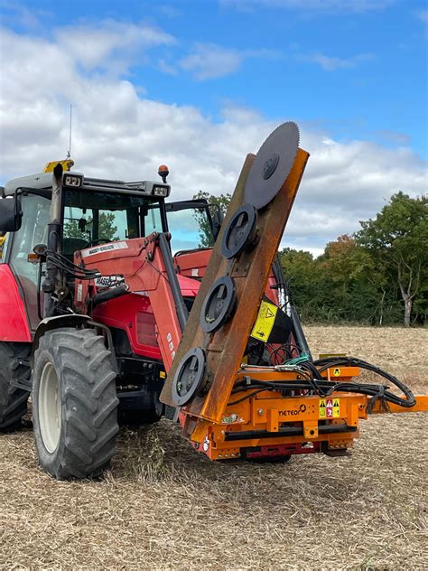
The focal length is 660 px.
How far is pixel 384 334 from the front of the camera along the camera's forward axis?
24797mm

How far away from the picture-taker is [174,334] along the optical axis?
4.75m

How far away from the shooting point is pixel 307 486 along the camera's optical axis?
17.0 feet

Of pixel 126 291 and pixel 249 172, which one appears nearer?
pixel 249 172

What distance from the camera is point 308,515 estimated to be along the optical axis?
443 centimetres

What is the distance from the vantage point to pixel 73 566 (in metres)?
3.54

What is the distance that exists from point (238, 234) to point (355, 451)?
3172 mm

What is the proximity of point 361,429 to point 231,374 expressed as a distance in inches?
162

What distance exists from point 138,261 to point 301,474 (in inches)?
89.3

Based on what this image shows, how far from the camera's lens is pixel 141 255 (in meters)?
5.27

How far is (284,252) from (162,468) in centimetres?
5785

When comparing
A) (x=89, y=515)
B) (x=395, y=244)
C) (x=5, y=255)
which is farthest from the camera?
(x=395, y=244)

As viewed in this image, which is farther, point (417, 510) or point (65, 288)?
point (65, 288)

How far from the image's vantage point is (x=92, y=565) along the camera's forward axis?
3568mm

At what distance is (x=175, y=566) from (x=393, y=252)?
134 feet

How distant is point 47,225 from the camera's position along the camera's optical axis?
20.6ft

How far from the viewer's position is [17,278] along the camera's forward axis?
6816mm

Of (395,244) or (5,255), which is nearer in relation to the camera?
(5,255)

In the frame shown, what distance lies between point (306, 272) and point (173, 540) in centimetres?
4748

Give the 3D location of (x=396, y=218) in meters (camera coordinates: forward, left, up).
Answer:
(42.16, -11.65, 4.29)

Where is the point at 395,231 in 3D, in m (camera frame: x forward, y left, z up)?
(42.66, -11.73, 3.46)

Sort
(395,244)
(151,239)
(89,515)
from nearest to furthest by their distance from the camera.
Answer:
(89,515), (151,239), (395,244)

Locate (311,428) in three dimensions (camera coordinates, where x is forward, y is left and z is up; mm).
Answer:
(4422, -655, -957)
